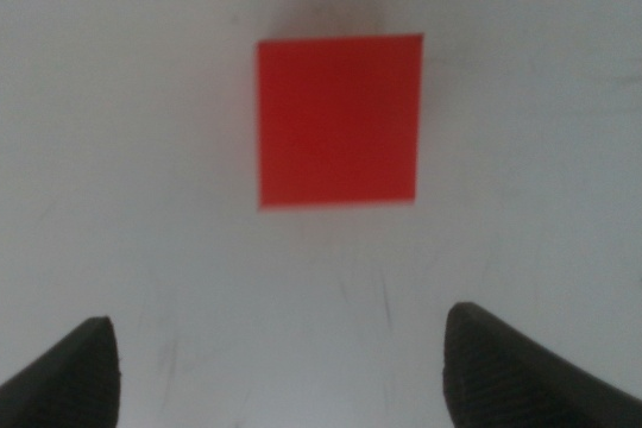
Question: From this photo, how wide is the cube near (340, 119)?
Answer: roughly 5.0 centimetres

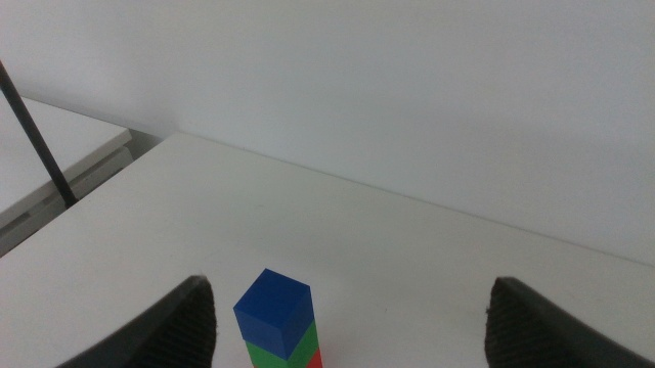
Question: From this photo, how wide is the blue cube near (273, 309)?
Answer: roughly 6.3 centimetres

